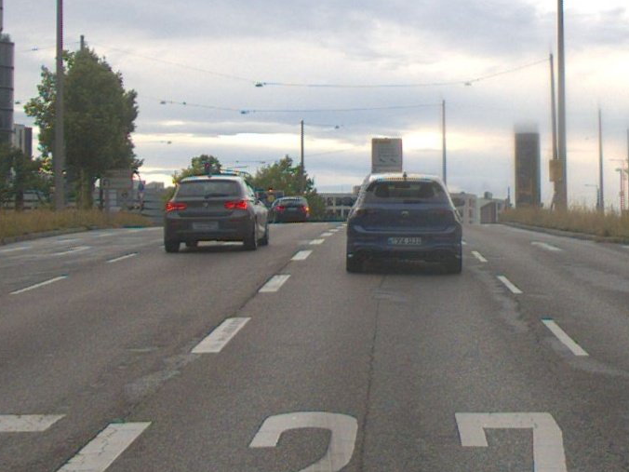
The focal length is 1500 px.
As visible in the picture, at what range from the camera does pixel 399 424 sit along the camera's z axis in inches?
357

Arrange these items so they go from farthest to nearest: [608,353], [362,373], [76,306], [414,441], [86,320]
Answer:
[76,306], [86,320], [608,353], [362,373], [414,441]

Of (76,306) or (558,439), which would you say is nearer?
(558,439)

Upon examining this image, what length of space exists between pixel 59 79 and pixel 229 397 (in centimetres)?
6849

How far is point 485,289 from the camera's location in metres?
19.5

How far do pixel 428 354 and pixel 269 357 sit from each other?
1.32 m

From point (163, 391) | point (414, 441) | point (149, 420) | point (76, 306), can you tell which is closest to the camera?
point (414, 441)

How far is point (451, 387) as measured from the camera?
35.1 ft

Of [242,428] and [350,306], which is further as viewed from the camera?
[350,306]

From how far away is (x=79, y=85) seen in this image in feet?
255

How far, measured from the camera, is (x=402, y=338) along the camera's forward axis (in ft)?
45.5

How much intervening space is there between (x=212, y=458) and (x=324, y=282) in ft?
41.3

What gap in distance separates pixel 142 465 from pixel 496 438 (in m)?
2.00

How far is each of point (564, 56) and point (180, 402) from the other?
187 feet

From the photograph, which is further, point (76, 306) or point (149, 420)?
point (76, 306)

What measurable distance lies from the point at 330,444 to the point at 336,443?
71mm

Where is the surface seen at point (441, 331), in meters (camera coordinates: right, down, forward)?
(1.21, 0.88, 14.38)

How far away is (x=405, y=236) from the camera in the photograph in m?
21.4

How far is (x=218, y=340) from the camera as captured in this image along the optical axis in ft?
45.0

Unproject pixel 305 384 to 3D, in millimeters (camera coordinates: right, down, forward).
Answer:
(-59, 1011, 10878)

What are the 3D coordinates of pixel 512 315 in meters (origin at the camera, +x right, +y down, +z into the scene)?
(2.12, 0.81, 16.09)

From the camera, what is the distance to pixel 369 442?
8.57m

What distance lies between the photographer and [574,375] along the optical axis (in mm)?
11265
